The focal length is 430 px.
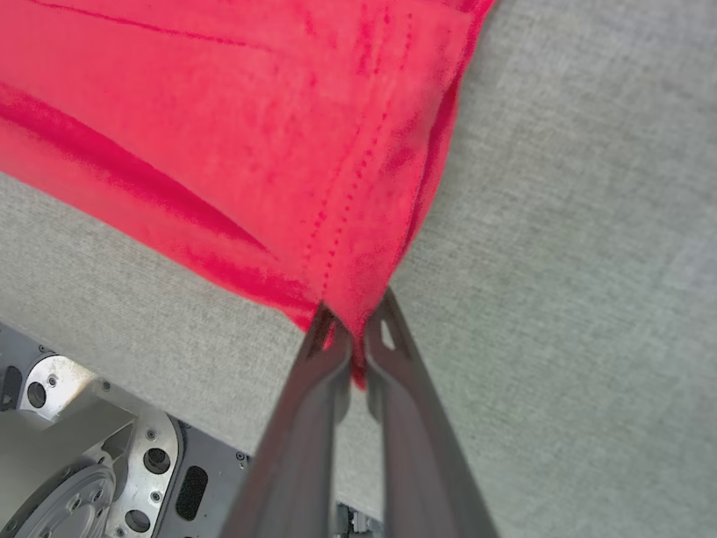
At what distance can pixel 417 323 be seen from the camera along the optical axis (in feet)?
0.426

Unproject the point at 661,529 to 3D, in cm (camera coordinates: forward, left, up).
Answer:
(13.0, -9.4, -8.1)

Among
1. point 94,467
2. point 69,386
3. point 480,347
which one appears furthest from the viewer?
point 69,386

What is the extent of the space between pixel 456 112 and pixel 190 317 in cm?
10.9

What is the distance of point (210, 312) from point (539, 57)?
0.125m

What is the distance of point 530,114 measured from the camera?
0.112m

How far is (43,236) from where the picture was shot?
0.157m

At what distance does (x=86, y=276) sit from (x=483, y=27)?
157 mm

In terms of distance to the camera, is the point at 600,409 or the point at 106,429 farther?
the point at 106,429

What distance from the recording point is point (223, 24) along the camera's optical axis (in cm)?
11.5

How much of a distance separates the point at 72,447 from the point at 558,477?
37.6 centimetres

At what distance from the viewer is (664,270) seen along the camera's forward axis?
114mm

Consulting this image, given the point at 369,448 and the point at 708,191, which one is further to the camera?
the point at 369,448

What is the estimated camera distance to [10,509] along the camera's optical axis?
0.286m

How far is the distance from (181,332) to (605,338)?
138mm

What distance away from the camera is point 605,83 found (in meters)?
0.108

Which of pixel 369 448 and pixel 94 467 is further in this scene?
pixel 94 467

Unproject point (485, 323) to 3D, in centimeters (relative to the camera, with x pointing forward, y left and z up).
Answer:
(12.6, -3.7, -1.6)

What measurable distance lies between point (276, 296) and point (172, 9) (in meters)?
0.085

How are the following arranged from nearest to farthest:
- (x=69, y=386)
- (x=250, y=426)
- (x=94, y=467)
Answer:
(x=250, y=426) → (x=94, y=467) → (x=69, y=386)

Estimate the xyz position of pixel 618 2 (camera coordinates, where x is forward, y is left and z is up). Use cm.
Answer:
(10.4, -6.4, 6.6)

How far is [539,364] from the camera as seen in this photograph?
0.413 feet

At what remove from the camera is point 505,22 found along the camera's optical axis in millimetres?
109
